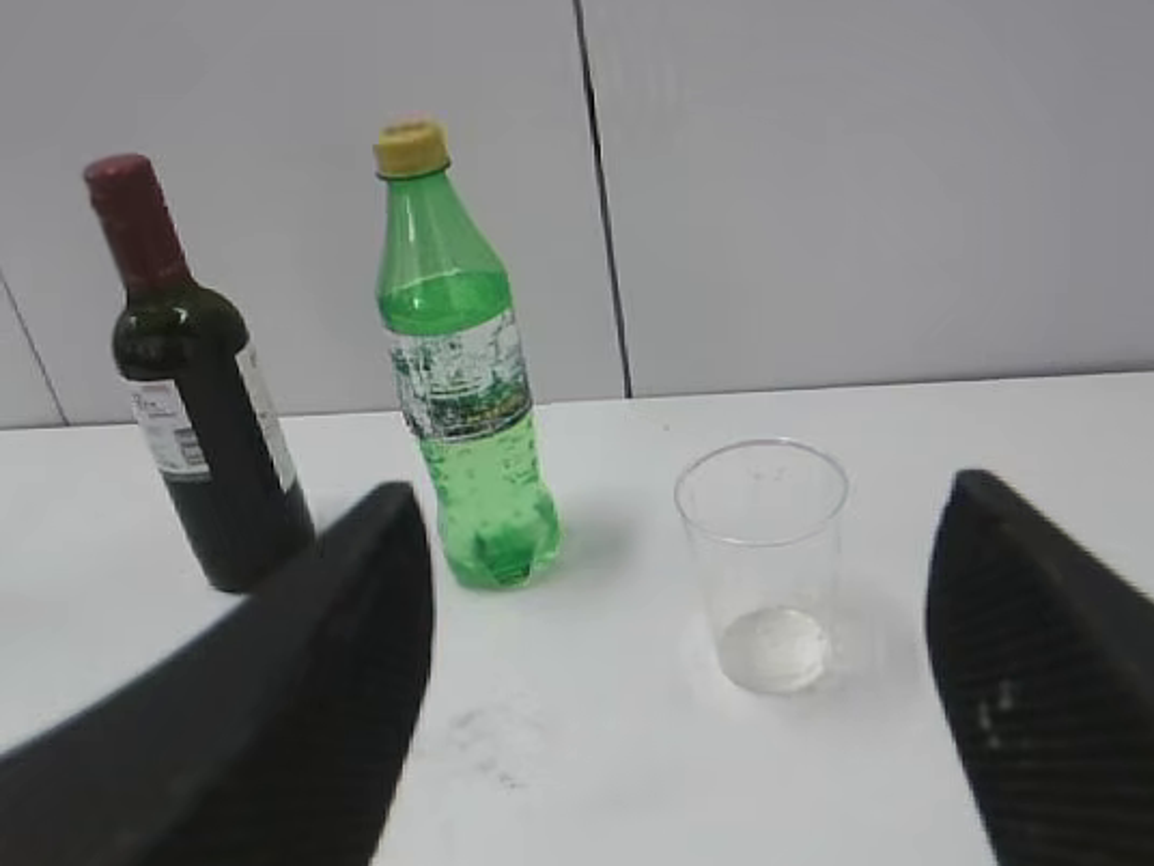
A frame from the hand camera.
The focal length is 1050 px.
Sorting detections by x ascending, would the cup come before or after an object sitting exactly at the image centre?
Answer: after
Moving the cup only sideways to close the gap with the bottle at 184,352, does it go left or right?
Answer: left
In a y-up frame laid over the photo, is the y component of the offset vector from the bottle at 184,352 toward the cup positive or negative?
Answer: negative
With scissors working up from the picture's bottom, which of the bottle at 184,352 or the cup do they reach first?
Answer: the cup
